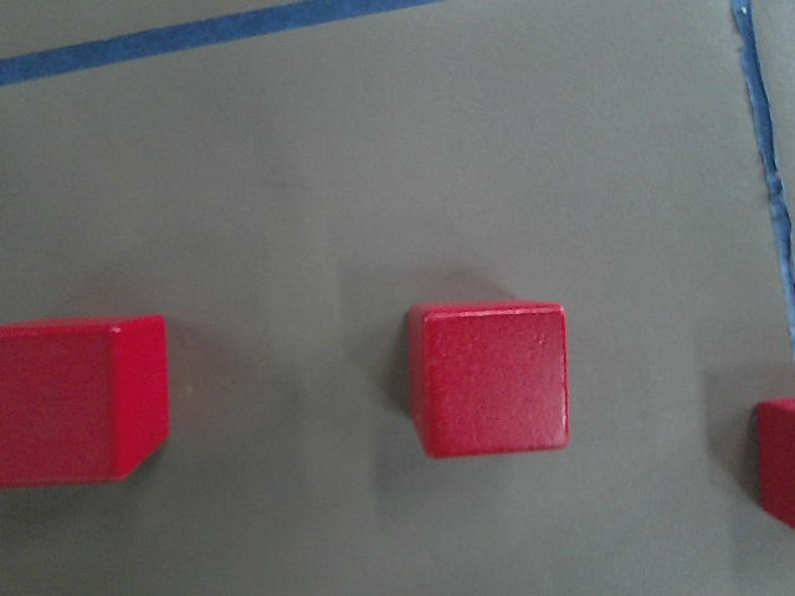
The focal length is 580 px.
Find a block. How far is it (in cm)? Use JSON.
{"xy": [83, 381], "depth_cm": 18.1}
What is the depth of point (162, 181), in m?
0.230
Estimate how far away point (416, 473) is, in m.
0.244
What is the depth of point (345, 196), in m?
0.237
